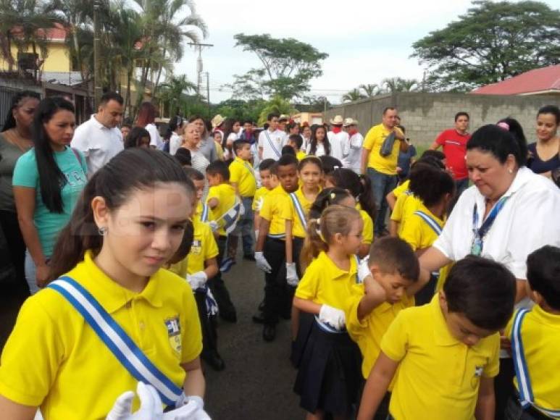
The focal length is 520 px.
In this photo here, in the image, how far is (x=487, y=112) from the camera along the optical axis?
52.3 ft

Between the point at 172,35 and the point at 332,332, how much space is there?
22.2 meters

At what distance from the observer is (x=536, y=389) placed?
217cm

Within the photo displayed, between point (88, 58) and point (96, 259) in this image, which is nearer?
point (96, 259)

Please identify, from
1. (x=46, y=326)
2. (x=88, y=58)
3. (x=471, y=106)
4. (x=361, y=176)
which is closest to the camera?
(x=46, y=326)

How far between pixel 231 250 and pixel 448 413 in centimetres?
450

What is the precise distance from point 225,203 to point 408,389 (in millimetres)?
3382

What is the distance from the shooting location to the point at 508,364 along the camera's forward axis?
2.54m

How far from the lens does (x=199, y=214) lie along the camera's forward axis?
3924 millimetres

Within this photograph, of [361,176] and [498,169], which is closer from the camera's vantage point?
[498,169]

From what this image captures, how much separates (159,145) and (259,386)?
5.06 m

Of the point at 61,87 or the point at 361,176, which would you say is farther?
the point at 61,87

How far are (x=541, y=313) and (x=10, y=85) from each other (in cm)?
1132

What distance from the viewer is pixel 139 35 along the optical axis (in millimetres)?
21469

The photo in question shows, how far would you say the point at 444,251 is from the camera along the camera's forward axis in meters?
2.84

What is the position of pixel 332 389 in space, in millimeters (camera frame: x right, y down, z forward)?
(293, 1011, 2896)

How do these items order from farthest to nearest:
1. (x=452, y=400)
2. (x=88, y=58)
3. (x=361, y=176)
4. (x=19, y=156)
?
1. (x=88, y=58)
2. (x=361, y=176)
3. (x=19, y=156)
4. (x=452, y=400)

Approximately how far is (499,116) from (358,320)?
49.9 feet

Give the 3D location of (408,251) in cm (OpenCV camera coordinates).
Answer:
(62, 20, 247)

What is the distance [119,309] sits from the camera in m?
1.42

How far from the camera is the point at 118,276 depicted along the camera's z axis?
4.77 feet

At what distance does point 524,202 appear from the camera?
2432mm

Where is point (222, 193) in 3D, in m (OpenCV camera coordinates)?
(-0.59, -0.16, 5.21)
